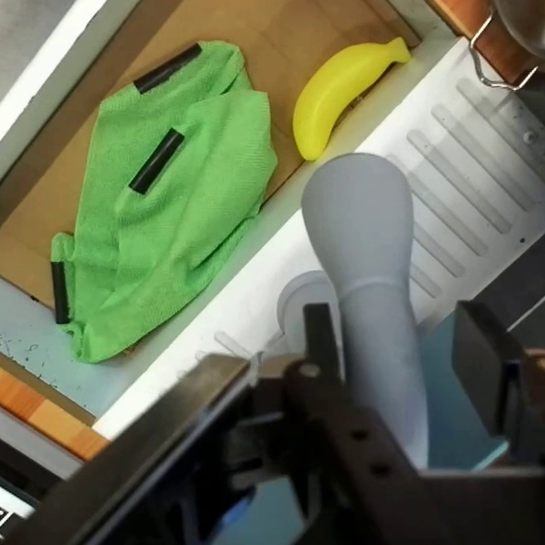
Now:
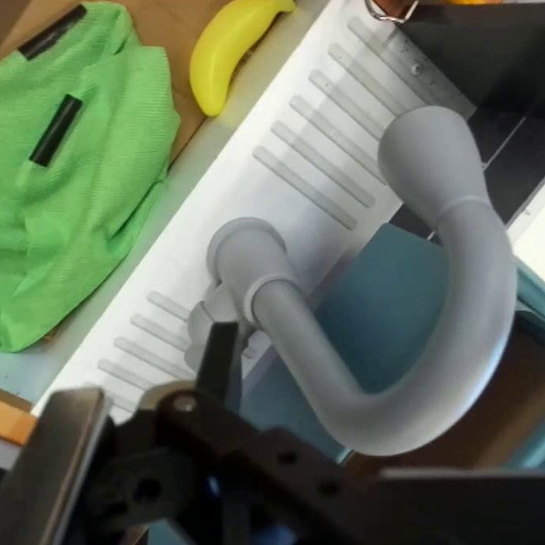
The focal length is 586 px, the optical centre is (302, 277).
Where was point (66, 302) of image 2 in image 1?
[144, 325]
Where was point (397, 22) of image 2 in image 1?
[510, 89]
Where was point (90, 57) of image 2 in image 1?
[199, 93]
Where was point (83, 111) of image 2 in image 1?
[184, 145]
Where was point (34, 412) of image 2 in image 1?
[96, 425]
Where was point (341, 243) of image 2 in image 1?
[422, 310]
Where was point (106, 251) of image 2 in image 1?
[185, 283]
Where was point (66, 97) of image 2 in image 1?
[170, 131]
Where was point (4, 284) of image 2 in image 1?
[93, 296]
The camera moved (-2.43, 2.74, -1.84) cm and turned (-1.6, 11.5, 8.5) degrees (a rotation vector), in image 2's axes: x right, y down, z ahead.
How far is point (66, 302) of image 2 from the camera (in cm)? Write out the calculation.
In image 1: (144, 325)
Lens distortion: small
Corrected for the turn = (144, 325) rotated by (1.6, -11.5, -8.5) degrees = (18, 345)
Disparity in x = 18 - 66 = -48 px
Pixels from centre = 18 - 302 = -284 px
Depth = (focal length · move right - pixels from centre · move ahead) / disparity = (586 · (-2.43) - (-284) · (-1.84)) / (-48) = (-1423.98 - 522.56) / (-48) = -1946.54 / (-48) = 40.6 cm
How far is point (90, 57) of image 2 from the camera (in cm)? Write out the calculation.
In image 1: (199, 93)
Lens distortion: small
Corrected for the turn = (199, 93) rotated by (1.6, -11.5, -8.5) degrees = (40, 90)
Disparity in x = 40 - 90 = -50 px
Pixels from centre = 40 - 302 = -262 px
Depth = (focal length · move right - pixels from centre · move ahead) / disparity = (586 · (-2.43) - (-262) · (-1.84)) / (-50) = (-1423.98 - 482.08) / (-50) = -1906.06 / (-50) = 38.1 cm
